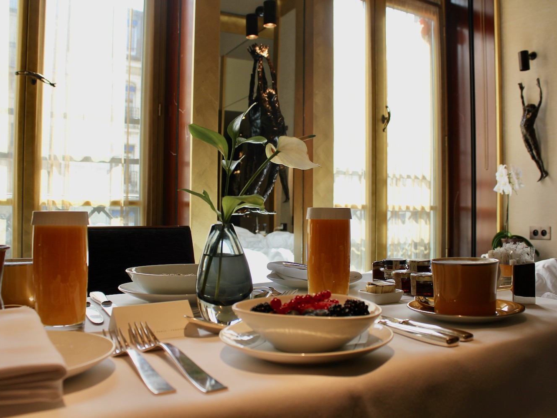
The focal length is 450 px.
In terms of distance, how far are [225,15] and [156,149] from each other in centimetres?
103

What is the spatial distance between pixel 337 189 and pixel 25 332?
324 cm

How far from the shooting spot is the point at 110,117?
2855 millimetres

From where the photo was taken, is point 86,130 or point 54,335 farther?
point 86,130

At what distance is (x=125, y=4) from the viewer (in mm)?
2915

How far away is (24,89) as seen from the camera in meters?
2.59

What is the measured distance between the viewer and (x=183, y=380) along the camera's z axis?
45 cm

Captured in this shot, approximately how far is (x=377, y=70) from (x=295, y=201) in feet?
4.58

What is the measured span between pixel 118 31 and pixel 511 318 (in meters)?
2.90

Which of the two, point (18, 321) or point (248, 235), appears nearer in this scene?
point (18, 321)

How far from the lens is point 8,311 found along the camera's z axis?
1.67ft

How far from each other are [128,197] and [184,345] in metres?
2.51

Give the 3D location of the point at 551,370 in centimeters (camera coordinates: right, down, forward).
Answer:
(37, 22, 62)

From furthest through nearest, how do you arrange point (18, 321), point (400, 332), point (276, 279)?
point (276, 279) > point (400, 332) > point (18, 321)

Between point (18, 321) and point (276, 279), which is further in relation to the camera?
point (276, 279)

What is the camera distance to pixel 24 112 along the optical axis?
2.59 m

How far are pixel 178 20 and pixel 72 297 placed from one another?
282 cm

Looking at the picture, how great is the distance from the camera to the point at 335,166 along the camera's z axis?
3582 millimetres

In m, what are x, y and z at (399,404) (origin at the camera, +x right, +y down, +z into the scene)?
(0.13, 0.20, 0.47)

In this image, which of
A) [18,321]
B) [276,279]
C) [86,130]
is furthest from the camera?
[86,130]

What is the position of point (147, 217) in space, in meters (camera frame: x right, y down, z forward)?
(-0.88, 0.05, 3.02)

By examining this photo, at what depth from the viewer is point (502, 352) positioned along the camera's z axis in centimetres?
56

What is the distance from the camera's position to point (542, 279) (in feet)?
5.33
